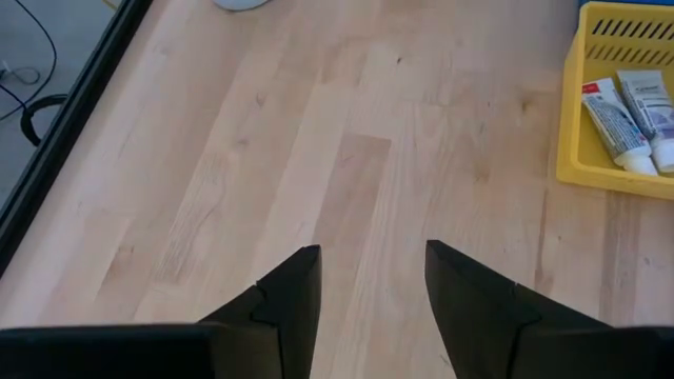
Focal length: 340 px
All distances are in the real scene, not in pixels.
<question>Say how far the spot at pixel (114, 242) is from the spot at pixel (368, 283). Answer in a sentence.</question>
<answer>The spot at pixel (368, 283) lies at a distance from the spot at pixel (114, 242) of about 0.252 metres.</answer>
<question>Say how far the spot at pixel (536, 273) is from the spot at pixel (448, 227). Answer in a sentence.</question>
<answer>The spot at pixel (448, 227) lies at a distance from the spot at pixel (536, 273) of about 0.076 metres.</answer>
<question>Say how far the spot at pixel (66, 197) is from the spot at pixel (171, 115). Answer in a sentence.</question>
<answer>The spot at pixel (171, 115) lies at a distance from the spot at pixel (66, 197) of about 0.139 metres.</answer>
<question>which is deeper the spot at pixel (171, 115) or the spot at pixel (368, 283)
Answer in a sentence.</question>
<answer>Depth comparison of the spot at pixel (171, 115) and the spot at pixel (368, 283): the farther is the spot at pixel (171, 115).</answer>
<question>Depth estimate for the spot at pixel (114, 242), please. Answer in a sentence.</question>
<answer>Measured from the camera, the spot at pixel (114, 242) is 0.334 metres away.</answer>
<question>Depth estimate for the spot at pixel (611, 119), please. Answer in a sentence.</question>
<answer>The spot at pixel (611, 119) sits 0.280 metres from the camera.</answer>
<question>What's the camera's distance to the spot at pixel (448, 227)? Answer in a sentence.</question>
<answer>The camera depth at the spot at pixel (448, 227) is 0.292 metres.</answer>
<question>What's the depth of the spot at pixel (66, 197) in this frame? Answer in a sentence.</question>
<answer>Along the camera's viewing axis, the spot at pixel (66, 197) is 0.359 metres out.</answer>
